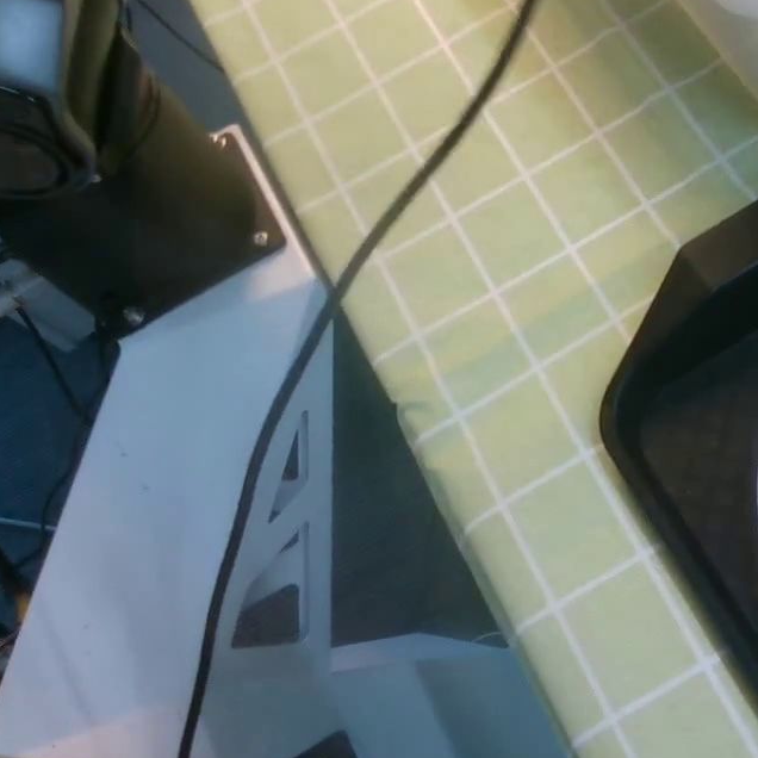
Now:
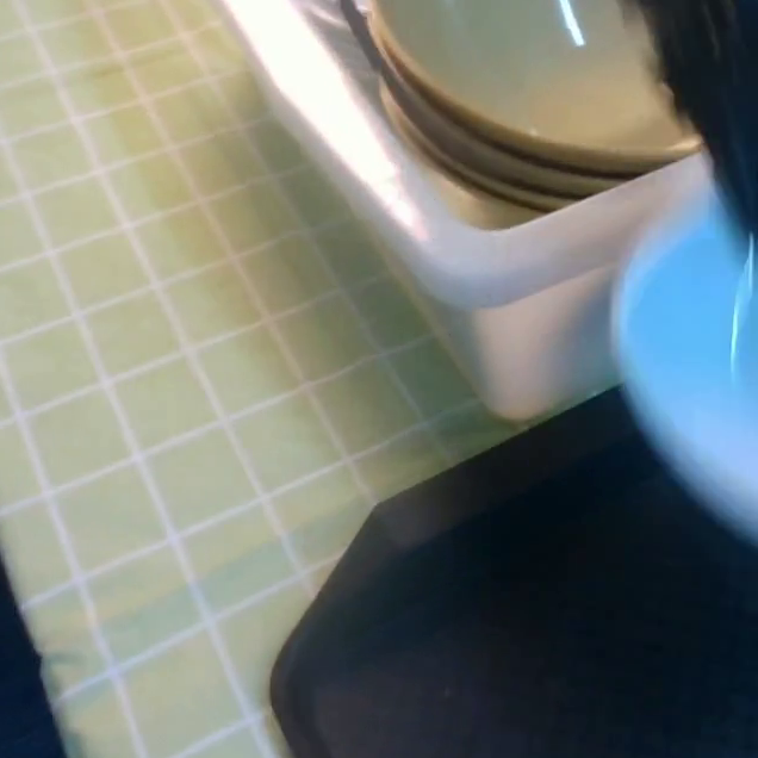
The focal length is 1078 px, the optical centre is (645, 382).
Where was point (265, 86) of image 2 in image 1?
out of view
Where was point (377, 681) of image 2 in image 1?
[698, 418]
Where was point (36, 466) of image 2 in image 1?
[365, 233]
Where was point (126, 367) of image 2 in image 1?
[429, 130]
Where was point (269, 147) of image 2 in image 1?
out of view
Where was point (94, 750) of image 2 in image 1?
[453, 486]
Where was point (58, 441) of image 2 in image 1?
[380, 207]
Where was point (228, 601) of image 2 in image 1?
[551, 348]
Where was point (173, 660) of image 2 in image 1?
[509, 405]
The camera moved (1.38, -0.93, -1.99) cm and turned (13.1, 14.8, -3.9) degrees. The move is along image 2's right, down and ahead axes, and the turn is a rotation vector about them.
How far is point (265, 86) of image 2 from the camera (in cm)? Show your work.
Match in image 1: out of view, so can't triangulate
Estimated depth ≈ 45.9 cm
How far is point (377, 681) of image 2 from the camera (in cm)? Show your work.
Match in image 1: (698, 418)
Lens distortion: small
Corrected for the turn = (698, 418) rotated by (-13.1, -14.8, 3.9) degrees = (400, 670)
Shift in x = 400 - 377 = 23 px
Pixels from centre = 400 - 645 = -245 px
Depth = (focal length · move right - pixels from centre · move ahead) / shift = (1078 · 1.38 - (-245) · (-1.99)) / 23 = (1487.64 - 487.55) / 23 = 1000.09 / 23 = 43.5 cm
